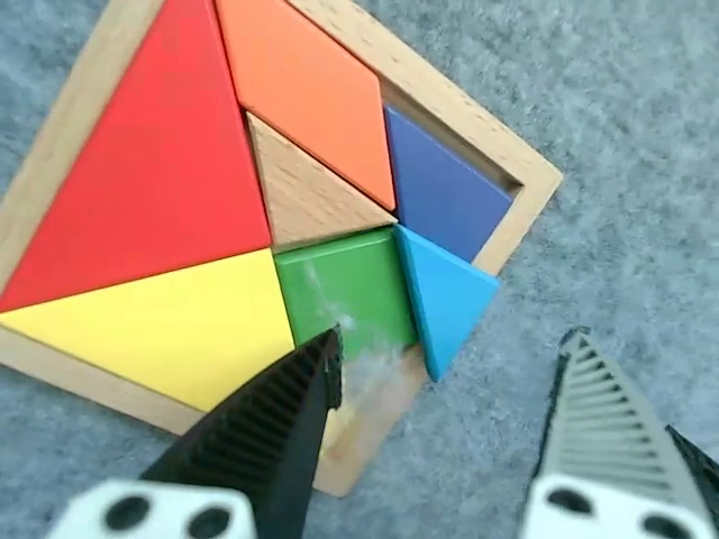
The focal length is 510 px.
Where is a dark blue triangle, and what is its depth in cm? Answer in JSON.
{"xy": [444, 191], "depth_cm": 14.2}
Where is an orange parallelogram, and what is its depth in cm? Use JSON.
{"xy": [305, 91], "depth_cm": 12.5}
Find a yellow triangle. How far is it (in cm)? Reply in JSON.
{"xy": [170, 326], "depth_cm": 13.1}
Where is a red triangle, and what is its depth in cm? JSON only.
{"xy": [147, 181], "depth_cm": 12.1}
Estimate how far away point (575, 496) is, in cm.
7.4
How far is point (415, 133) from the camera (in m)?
0.135
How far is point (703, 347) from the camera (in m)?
0.190
